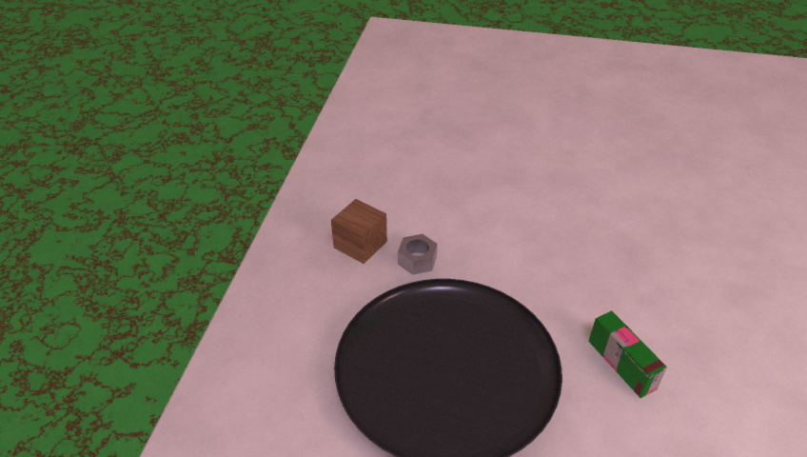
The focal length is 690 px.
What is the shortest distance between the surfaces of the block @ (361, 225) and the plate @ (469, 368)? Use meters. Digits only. 0.050
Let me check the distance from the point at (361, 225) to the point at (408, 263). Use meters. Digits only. 0.054
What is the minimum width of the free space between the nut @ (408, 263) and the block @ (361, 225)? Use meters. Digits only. 0.019
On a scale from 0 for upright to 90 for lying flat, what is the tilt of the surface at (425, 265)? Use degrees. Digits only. 0
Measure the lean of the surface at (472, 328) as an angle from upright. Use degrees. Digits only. 90
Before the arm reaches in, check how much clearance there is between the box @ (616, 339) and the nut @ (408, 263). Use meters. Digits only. 0.148
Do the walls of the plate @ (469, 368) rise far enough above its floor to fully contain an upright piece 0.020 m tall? nope
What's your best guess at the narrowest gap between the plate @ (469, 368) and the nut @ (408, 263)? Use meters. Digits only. 0.020
